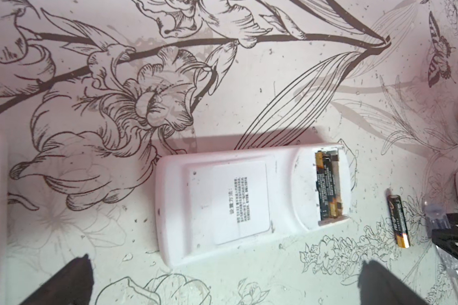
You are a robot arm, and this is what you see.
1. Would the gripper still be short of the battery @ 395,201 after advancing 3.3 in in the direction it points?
Yes.
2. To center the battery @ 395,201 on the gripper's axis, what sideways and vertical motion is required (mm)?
Move 159 mm right and 85 mm down.
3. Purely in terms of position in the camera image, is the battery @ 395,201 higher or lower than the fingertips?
The battery @ 395,201 is higher in the camera image.
